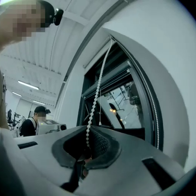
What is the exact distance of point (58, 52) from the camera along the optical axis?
3.248 feet

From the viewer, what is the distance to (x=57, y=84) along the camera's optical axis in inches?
83.07

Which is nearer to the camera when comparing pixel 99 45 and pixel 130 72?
pixel 130 72

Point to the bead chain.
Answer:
(96, 93)

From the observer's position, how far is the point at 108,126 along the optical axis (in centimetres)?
97.0

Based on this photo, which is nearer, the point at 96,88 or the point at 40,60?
the point at 96,88

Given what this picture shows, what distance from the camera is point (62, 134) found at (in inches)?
2.38

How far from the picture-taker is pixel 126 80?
0.46 meters

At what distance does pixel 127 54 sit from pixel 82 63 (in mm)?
963

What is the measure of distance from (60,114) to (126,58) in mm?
1203

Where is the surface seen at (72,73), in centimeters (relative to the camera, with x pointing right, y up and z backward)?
(-41.5, 41.7, -87.4)

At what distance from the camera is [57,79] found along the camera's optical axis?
1583 mm

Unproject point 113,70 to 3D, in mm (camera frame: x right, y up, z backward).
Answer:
(151, 259, -516)

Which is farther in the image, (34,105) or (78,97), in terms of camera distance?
(34,105)

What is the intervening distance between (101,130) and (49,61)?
80.64 inches

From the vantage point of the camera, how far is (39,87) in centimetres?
216.7

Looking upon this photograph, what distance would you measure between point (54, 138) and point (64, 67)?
1922mm

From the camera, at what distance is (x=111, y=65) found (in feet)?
3.24
